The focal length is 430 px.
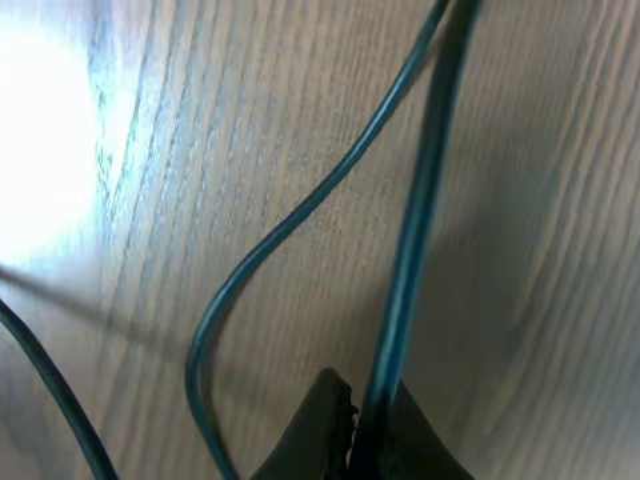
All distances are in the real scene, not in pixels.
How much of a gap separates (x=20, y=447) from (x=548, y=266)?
23.8 cm

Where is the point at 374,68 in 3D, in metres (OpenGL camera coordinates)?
(0.021, 0.068, -0.169)

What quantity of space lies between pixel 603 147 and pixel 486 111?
0.066m

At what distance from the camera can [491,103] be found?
0.181 metres

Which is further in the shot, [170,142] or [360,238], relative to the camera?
[360,238]

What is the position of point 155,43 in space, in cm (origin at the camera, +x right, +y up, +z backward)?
(-5.7, 6.8, -15.5)

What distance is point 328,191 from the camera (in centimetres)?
17.6

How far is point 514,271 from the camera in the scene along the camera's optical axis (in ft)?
0.652

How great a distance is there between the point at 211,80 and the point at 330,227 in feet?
0.232

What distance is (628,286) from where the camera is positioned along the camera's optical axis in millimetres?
213

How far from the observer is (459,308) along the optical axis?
19.7 centimetres

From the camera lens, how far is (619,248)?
0.681 feet

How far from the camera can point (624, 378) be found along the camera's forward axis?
0.739ft

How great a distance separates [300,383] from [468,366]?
82 mm

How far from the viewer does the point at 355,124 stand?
172 mm

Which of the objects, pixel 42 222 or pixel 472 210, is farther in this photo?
pixel 472 210
